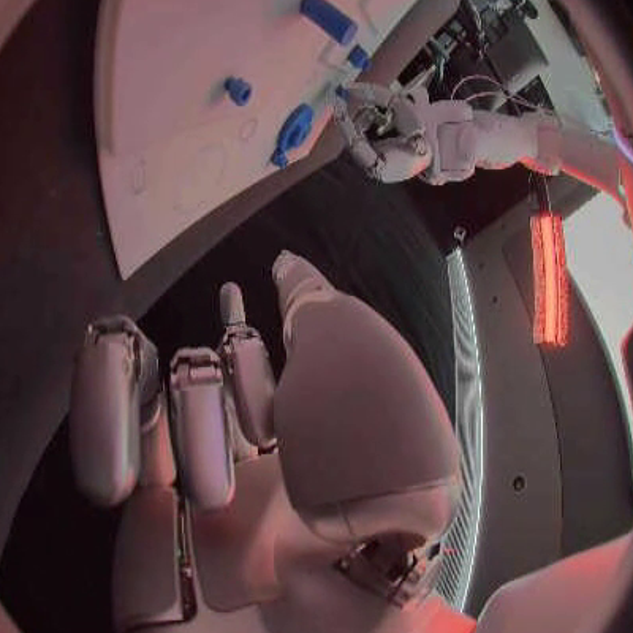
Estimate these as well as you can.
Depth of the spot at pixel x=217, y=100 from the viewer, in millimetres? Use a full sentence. The z-distance from the camera to the spot at pixel x=217, y=100 is 110mm.
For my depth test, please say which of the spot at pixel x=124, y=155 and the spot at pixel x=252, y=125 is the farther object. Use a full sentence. Of the spot at pixel x=124, y=155 and the spot at pixel x=252, y=125, the one with the larger depth is the spot at pixel x=252, y=125.
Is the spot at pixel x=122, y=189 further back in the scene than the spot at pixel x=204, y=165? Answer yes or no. No
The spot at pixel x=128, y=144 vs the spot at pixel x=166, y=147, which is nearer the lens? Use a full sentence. Of the two, the spot at pixel x=128, y=144 and the spot at pixel x=166, y=147, the one nearest the camera is the spot at pixel x=128, y=144.
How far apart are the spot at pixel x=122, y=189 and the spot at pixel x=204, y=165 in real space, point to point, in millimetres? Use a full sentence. Taking depth into account, the spot at pixel x=122, y=189 and the spot at pixel x=204, y=165 are 82mm apart.
